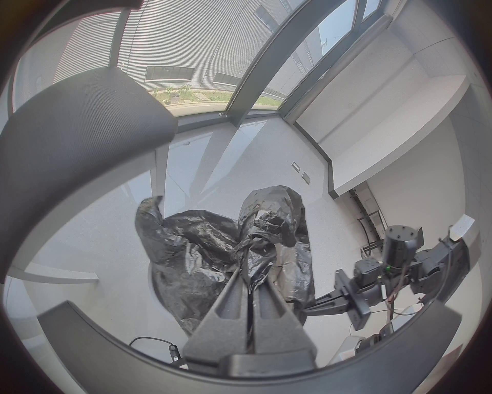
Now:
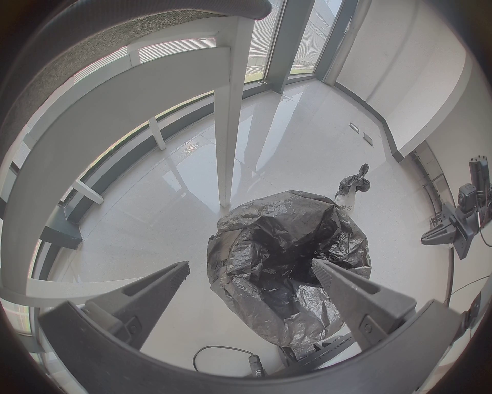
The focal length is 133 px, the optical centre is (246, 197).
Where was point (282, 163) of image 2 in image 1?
[217, 193]
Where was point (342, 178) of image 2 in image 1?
[269, 211]
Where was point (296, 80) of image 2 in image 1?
[258, 116]
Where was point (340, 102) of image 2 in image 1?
[293, 142]
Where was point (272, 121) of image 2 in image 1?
[220, 154]
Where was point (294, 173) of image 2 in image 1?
[225, 203]
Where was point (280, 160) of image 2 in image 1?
[216, 191]
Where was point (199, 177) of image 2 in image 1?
[145, 196]
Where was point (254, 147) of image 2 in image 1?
[197, 176]
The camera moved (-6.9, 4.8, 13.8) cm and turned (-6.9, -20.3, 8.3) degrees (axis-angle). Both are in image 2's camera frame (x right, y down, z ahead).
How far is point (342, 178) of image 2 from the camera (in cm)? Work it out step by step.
In image 1: (269, 211)
Lens distortion: too large to triangulate
Depth ≈ 58.6 cm
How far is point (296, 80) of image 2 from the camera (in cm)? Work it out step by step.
In image 1: (258, 116)
Lens distortion: too large to triangulate
Depth ≈ 112.0 cm
